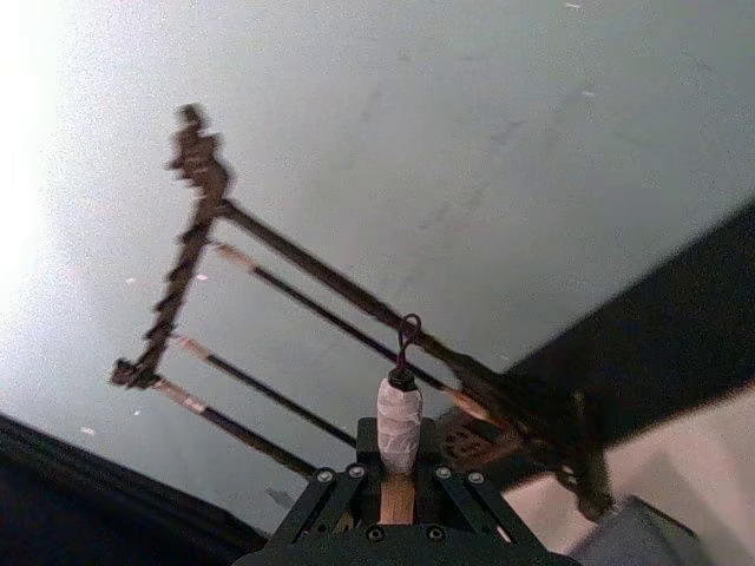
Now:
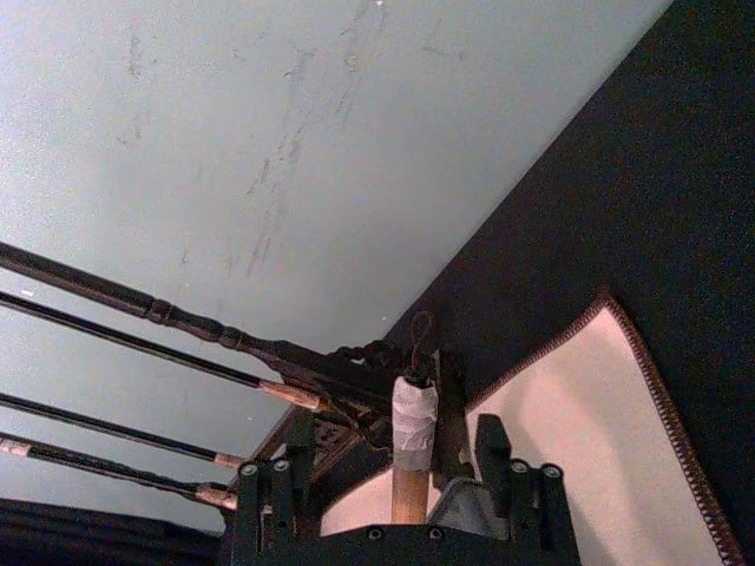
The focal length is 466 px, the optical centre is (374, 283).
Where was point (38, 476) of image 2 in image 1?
[133, 441]
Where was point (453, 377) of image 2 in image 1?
[593, 419]
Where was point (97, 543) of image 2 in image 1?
[164, 515]
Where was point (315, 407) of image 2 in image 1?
[482, 417]
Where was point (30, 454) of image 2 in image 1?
[205, 412]
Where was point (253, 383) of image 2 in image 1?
[436, 385]
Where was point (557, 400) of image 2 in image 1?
[715, 453]
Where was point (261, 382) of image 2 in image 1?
[442, 386]
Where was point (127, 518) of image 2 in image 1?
[193, 499]
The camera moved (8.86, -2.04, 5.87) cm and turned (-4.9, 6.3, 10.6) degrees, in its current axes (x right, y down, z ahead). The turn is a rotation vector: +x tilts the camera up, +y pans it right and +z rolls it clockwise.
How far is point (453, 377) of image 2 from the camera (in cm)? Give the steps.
Same point in image 1: (593, 419)
Lens distortion: small
With the camera's turn undone = (593, 419) rotated by (4.9, -6.3, -10.6) degrees = (546, 337)
Disparity in x = 546 − 453 = 93 px
Pixels from centre = 546 − 374 = 172 px
Depth = (focal length × move right − pixels from centre × move ahead) / disparity = (466 × 8.86 − 172 × 5.87) / 93 = (4128.76 − 1009.64) / 93 = 3119.12 / 93 = 33.5 cm
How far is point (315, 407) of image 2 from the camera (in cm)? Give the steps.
Same point in image 1: (482, 417)
Lens distortion: small
With the camera's turn undone = (482, 417) rotated by (4.9, -6.3, -10.6) degrees = (446, 356)
Disparity in x = 446 − 315 = 131 px
Pixels from centre = 446 − 374 = 72 px
Depth = (focal length × move right − pixels from centre × move ahead) / disparity = (466 × 8.86 − 72 × 5.87) / 131 = (4128.76 − 422.64) / 131 = 3706.12 / 131 = 28.3 cm
